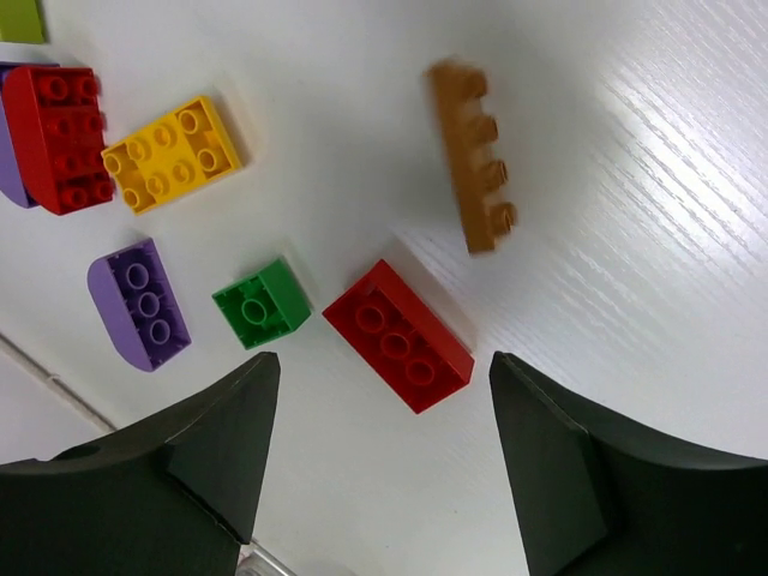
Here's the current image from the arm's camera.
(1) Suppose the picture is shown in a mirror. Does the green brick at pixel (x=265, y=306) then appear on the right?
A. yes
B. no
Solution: A
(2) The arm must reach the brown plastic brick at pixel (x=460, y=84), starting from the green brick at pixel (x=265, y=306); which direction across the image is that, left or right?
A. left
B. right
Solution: B
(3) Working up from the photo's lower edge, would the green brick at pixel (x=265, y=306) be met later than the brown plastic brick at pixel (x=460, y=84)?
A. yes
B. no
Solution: B
